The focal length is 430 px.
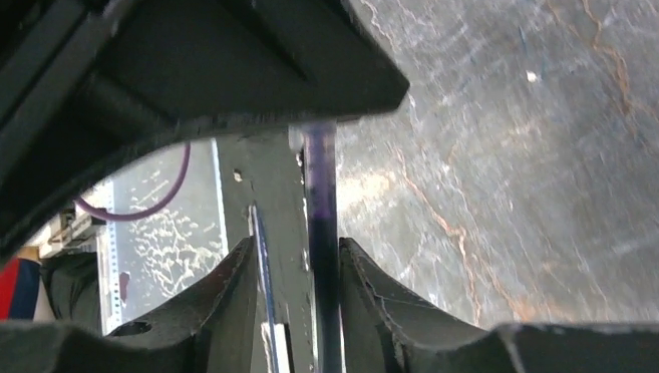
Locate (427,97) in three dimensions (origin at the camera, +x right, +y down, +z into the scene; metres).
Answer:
(0.053, -0.048, 0.240)

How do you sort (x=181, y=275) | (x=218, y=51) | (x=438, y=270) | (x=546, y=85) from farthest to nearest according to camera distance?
(x=181, y=275)
(x=438, y=270)
(x=546, y=85)
(x=218, y=51)

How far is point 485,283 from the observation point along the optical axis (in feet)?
0.702

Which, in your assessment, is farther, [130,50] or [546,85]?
[546,85]

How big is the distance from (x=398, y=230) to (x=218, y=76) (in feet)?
0.572

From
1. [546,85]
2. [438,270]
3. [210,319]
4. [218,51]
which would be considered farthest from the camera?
[438,270]

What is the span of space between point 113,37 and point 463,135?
7.08 inches

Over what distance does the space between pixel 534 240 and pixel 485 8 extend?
0.113m

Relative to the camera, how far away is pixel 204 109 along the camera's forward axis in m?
0.096

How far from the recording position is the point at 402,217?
251mm

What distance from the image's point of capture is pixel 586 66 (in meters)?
0.184

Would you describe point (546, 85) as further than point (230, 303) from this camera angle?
Yes

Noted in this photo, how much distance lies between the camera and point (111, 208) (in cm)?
65.6

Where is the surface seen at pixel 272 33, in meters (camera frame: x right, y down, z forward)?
(-0.014, -0.037, 0.106)

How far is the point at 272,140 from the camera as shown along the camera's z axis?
0.344 m

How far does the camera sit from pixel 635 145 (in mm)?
171

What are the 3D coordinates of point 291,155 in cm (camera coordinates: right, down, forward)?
(-2.9, -2.3, 32.7)

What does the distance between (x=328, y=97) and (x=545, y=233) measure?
0.128 m

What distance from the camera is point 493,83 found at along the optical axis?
8.36 inches

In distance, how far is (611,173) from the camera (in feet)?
0.580

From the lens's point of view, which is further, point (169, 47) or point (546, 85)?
point (546, 85)

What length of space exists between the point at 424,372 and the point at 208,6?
3.55 inches

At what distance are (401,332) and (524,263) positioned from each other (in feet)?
0.497
